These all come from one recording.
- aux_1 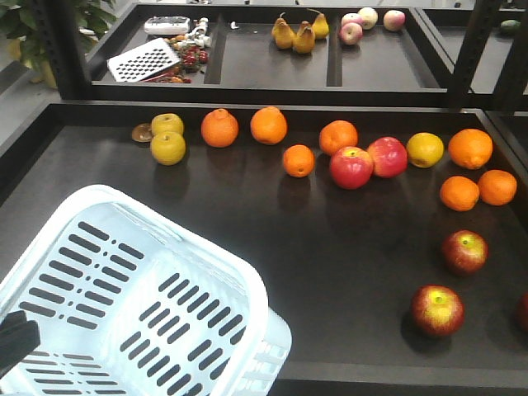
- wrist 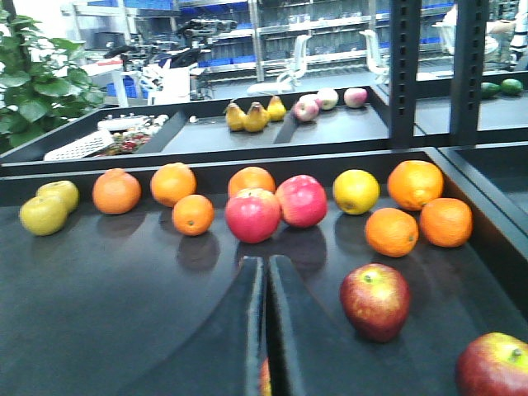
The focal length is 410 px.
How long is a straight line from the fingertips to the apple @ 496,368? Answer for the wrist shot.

About 31.2cm straight-line.

